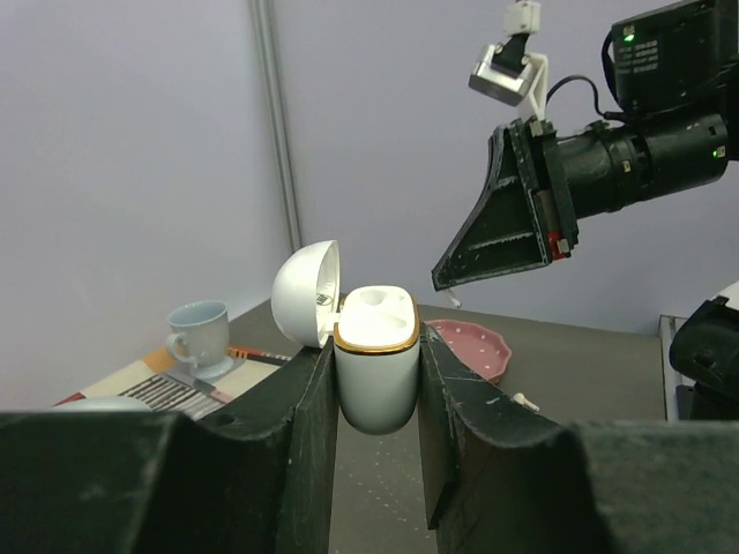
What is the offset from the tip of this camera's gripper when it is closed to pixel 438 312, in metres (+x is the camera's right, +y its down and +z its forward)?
(0.115, 0.044, 0.683)

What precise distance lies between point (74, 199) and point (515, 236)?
1.984 ft

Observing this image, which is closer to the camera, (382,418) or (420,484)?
(382,418)

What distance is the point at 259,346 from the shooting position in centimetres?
75.0

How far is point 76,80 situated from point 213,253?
0.339 metres

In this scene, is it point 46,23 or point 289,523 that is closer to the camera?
point 289,523

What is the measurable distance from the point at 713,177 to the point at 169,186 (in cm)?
73.0

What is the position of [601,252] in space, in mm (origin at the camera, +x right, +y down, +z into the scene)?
(367, -41, 729)

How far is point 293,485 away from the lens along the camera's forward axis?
6.7 centimetres

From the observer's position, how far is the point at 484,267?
33.1 centimetres

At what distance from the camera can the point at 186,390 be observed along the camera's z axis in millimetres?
635

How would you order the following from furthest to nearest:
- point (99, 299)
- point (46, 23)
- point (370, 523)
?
point (99, 299) → point (46, 23) → point (370, 523)

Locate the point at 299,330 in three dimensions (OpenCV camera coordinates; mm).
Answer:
(-19, 13, 114)

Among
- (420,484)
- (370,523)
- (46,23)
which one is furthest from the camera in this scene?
(46,23)

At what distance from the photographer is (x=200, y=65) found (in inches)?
30.46

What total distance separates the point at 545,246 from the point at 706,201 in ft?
1.613

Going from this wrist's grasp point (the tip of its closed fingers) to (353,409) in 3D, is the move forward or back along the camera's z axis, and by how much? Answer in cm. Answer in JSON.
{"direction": "back", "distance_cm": 3.4}

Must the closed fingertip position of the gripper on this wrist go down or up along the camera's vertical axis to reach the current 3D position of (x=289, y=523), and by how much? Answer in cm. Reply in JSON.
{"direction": "down", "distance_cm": 1.7}

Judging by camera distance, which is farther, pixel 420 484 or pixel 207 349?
pixel 207 349

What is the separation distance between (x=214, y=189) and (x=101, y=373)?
363 millimetres

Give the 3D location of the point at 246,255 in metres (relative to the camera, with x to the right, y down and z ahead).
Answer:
(-0.262, -0.045, 0.915)

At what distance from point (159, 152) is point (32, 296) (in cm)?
28.4

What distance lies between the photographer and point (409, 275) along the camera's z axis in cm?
91.5

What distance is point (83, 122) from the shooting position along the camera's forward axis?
62.1 cm

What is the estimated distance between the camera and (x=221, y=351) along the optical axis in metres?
0.669

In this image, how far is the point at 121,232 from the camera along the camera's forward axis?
685mm

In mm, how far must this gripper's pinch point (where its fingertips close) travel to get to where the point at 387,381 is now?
39
